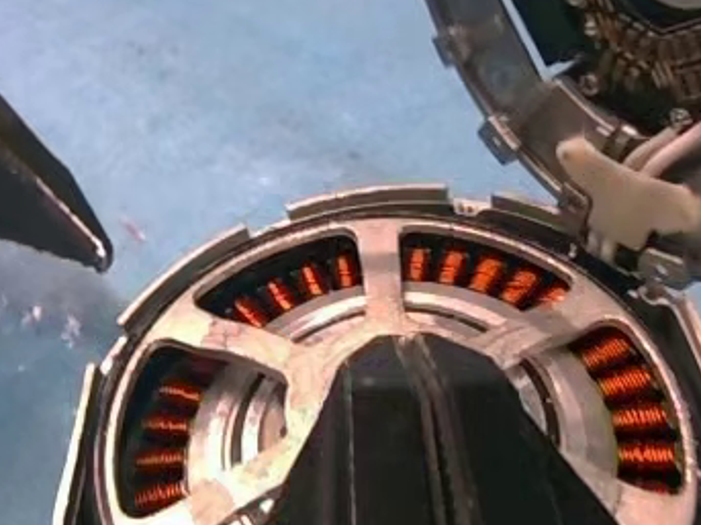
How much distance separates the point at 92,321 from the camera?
18.0cm

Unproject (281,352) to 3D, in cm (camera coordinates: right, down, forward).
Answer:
(-1.0, 1.3, 11.8)

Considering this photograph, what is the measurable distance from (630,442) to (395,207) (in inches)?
2.21

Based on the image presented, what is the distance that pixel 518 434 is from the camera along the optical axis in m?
0.075

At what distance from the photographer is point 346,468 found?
0.069 metres

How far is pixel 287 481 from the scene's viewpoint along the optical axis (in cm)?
7.5

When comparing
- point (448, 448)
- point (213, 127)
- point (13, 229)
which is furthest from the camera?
point (213, 127)

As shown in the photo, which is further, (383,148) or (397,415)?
(383,148)

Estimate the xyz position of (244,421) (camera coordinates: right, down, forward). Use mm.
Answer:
(-16, 24, 121)

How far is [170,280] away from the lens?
0.134 metres

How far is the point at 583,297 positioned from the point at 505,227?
2.0 cm

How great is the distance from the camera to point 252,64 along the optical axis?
9.64 inches

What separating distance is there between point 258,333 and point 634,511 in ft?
0.188

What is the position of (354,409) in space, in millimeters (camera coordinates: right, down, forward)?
(0, 14, 76)

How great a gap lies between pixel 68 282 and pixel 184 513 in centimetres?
10.2

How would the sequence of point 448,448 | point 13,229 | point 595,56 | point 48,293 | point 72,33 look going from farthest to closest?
1. point 72,33
2. point 48,293
3. point 13,229
4. point 595,56
5. point 448,448

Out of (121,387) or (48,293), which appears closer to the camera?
(121,387)

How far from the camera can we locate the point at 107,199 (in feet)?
0.701

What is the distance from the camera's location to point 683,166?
0.361 feet

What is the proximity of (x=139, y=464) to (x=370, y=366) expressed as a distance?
4.8cm

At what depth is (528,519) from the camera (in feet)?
0.216

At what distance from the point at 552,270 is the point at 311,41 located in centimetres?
14.3

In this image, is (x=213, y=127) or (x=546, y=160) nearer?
(x=546, y=160)
